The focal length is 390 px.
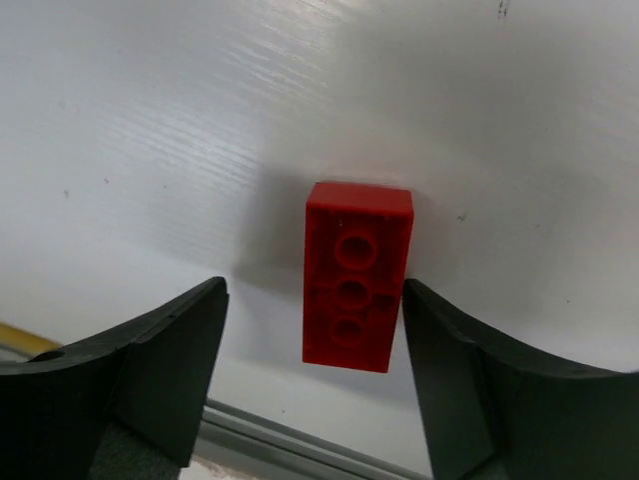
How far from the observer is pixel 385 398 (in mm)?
177

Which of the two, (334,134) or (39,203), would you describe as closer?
(334,134)

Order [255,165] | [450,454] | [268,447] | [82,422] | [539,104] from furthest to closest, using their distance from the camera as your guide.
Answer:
1. [268,447]
2. [255,165]
3. [539,104]
4. [450,454]
5. [82,422]

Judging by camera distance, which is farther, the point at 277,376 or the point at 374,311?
the point at 277,376

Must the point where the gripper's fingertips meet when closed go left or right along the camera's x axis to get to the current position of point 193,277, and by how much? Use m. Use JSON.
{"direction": "left", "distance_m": 0.049}

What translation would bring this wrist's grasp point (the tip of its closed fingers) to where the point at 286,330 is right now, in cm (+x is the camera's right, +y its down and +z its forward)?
(-1.2, 2.0, 1.7)

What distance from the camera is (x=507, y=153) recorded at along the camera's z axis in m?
0.12

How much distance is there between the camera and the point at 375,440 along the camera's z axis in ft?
0.63

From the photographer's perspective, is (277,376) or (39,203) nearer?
(39,203)

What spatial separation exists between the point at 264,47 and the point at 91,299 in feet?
0.44

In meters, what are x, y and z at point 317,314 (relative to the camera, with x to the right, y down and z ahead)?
(-0.004, 0.026, 0.133)

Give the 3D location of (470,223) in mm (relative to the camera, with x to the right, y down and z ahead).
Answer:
(48, -5, 133)

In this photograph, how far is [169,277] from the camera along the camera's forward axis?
16.1 cm

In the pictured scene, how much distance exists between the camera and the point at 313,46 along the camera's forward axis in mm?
114

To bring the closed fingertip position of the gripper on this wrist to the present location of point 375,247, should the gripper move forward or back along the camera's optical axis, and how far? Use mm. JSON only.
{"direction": "back", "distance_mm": 32}

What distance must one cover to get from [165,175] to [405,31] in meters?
0.09

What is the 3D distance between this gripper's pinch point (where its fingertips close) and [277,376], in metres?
0.06

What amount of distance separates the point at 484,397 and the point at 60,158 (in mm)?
157

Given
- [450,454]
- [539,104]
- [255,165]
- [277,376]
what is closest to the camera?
[450,454]

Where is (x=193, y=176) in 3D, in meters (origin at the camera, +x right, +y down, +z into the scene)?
(-0.048, -0.021, 0.139)

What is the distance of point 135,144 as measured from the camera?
0.14 m

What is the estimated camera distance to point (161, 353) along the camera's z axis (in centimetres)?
9.4

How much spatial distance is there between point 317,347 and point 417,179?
68 mm

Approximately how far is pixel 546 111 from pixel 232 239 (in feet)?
0.37

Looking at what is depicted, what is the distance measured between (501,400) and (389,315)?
6.5 centimetres

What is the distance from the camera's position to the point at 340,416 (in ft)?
0.61

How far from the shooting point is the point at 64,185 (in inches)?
5.81
